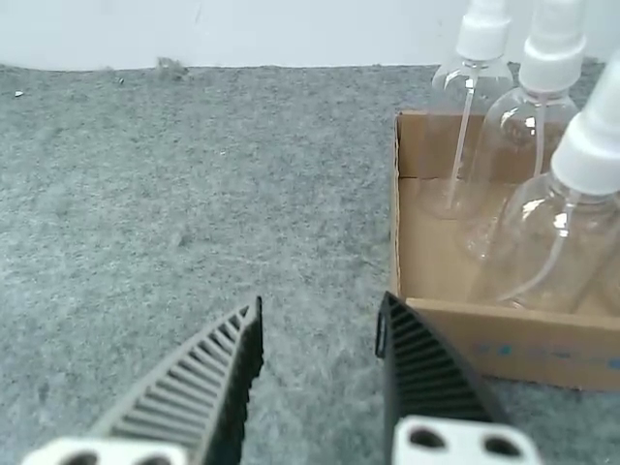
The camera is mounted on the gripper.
distance from camera to the spot at column 26, row 272: 31.6 cm.
distance between the spot at column 91, row 54 and the box located at column 504, row 334: 55.5 cm.
deeper object, the box located at column 504, row 334 vs the spot at column 109, row 186: The spot at column 109, row 186.
depth at the spot at column 242, row 98: 45.5 cm.
the spot at column 357, row 384 camera range: 25.0 cm.
the spot at column 575, row 434 distance to camera: 22.4 cm.
nearer to lens (the spot at column 157, row 423 / the spot at column 91, row 54): The spot at column 157, row 423.
